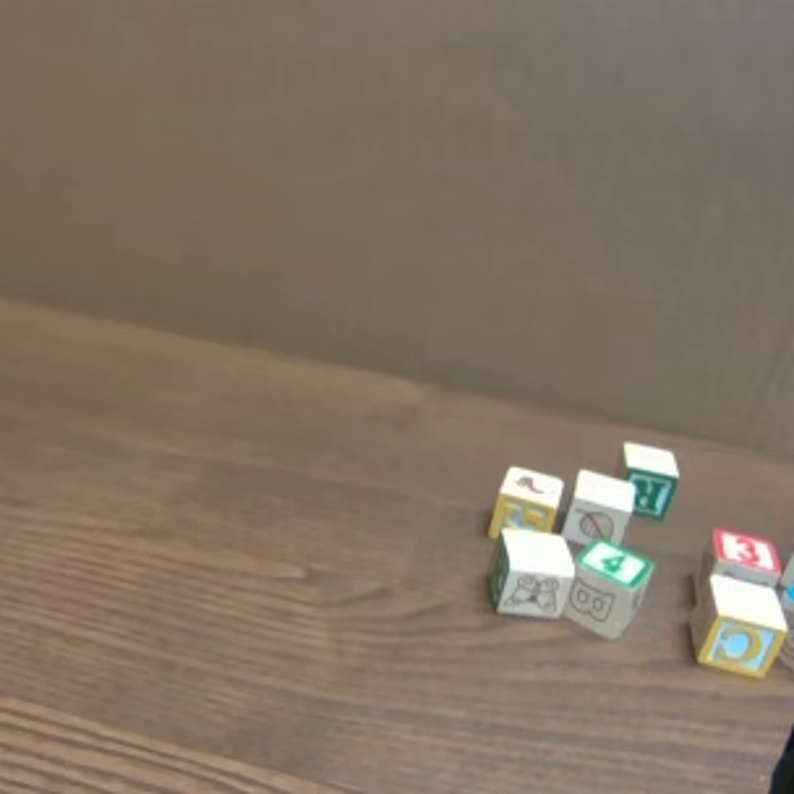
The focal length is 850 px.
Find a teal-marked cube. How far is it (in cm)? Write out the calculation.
Position in the image: (649, 463)
Edges: (650, 447), (650, 515)
Size in the image = 515 - 447 = 68 px
True size: about 4.0 cm
Depth = focal length * true size / size in the image = 850 * 4.0 / 68 = 50.0 cm
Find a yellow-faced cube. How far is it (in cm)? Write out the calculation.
Position in the image: (737, 625)
Edges: (724, 670), (753, 583)
Size in the image = sqrt((753 - 724)^2 + (670 - 583)^2) = 92 px
True size: about 4.2 cm
Depth = focal length * true size / size in the image = 850 * 4.2 / 92 = 38.8 cm
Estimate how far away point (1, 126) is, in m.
0.670
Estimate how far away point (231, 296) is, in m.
0.673
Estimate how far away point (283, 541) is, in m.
0.429
